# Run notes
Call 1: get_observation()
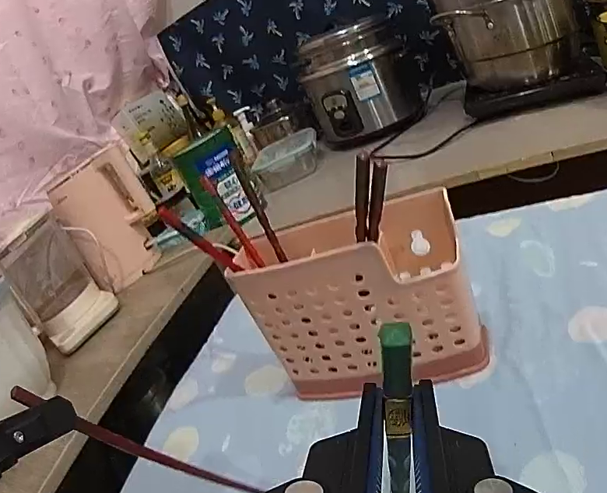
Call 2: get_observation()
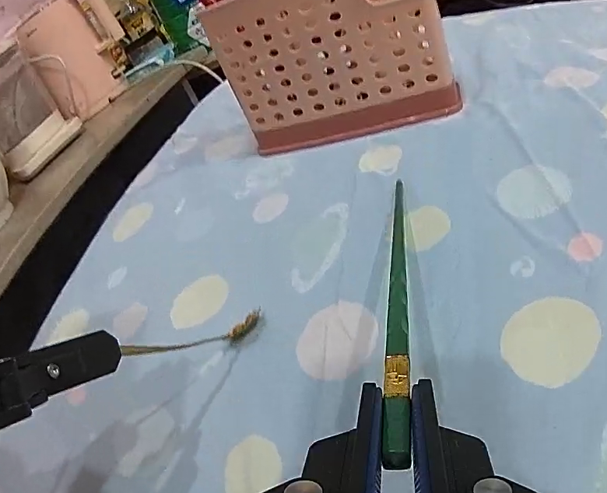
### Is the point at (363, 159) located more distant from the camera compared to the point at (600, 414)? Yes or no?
yes

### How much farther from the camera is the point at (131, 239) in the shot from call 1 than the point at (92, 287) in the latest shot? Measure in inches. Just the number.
18.7

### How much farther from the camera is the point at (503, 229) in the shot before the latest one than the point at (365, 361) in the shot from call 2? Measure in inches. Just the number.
12.2

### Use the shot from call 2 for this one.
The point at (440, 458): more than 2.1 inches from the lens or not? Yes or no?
yes

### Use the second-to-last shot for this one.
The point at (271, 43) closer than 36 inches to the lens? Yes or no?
no

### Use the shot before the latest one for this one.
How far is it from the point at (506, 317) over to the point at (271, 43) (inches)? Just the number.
44.0

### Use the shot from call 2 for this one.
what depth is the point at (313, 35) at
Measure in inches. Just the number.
13.5

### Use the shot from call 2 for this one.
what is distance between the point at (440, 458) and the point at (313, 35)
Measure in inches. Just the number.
13.0

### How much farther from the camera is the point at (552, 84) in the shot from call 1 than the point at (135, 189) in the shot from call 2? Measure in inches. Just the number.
9.2

